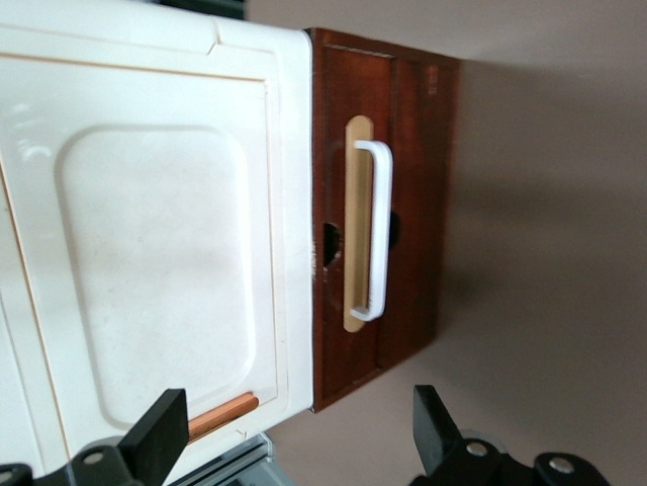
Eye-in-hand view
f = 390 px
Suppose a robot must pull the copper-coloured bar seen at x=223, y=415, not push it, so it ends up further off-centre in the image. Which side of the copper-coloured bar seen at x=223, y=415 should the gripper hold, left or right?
Left
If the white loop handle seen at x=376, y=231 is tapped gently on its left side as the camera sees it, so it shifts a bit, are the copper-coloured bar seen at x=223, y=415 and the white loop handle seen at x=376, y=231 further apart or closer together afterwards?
Further apart
